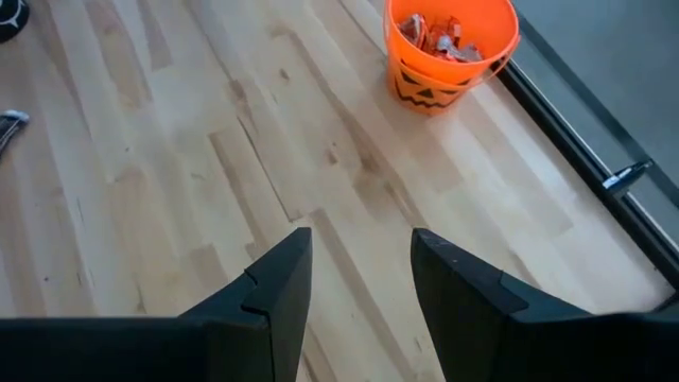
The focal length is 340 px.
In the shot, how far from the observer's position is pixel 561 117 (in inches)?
18.26

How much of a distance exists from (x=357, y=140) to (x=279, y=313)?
15.56 inches

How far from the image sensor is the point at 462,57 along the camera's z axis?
1.369ft

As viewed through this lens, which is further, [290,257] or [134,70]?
[134,70]

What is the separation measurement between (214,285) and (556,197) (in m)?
0.424

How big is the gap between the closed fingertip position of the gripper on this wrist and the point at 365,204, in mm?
309

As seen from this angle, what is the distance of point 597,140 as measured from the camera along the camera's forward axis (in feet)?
1.494

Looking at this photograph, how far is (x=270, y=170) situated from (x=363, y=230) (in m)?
0.137

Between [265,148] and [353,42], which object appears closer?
[265,148]

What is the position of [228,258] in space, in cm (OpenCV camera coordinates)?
(-12.2, 7.5, 38.7)

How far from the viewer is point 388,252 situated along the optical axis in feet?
1.302

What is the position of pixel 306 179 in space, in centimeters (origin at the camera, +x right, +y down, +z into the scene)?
(-3.8, -1.4, 42.6)

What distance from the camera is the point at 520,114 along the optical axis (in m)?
0.477

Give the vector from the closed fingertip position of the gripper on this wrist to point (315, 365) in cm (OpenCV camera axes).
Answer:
(-3.3, 15.9, 24.1)

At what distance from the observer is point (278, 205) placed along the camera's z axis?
1.352 ft

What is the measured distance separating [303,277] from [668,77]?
2258mm

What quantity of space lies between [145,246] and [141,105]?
0.636 ft

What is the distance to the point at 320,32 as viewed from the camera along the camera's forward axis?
0.515m

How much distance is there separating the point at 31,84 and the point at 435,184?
0.551 meters

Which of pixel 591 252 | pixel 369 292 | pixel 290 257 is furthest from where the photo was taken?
pixel 591 252

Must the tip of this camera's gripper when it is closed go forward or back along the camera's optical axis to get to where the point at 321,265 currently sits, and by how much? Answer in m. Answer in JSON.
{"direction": "forward", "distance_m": 0.279}

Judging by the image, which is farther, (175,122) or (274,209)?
(175,122)

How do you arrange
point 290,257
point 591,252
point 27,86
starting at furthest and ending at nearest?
1. point 27,86
2. point 591,252
3. point 290,257

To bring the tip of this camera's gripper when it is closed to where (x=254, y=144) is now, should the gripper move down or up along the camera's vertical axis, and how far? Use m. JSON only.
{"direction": "up", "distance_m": 0.078}

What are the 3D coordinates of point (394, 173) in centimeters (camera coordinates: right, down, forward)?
(7.1, -2.2, 43.4)

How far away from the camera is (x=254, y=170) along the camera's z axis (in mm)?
428

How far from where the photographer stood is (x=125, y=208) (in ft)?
1.319
